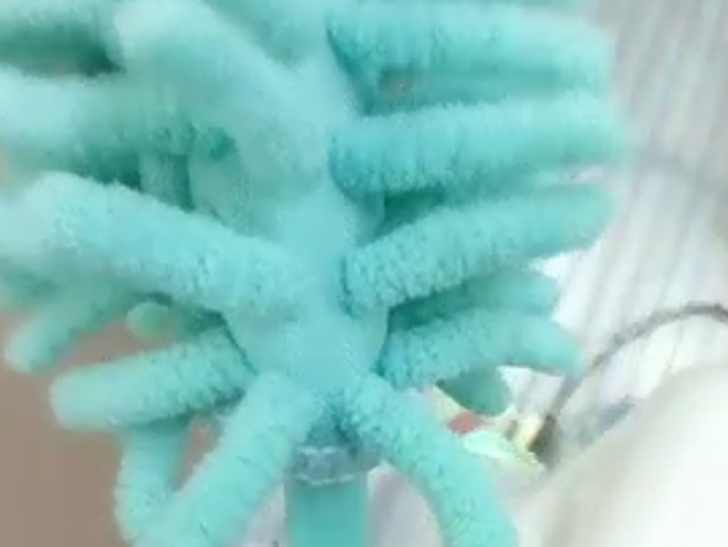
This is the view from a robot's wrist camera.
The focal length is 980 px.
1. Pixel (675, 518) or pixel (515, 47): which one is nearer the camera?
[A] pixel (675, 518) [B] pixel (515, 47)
B
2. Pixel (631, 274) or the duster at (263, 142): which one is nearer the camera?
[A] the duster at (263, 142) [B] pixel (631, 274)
A
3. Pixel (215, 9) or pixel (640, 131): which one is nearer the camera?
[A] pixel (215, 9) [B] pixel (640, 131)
A
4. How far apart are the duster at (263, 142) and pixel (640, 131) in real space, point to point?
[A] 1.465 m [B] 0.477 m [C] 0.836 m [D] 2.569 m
C
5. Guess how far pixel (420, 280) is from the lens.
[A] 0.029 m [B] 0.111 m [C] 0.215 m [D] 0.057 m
B
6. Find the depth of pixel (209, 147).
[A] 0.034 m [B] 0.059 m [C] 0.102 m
C
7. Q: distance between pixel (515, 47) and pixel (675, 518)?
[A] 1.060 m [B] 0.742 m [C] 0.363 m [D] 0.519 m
C
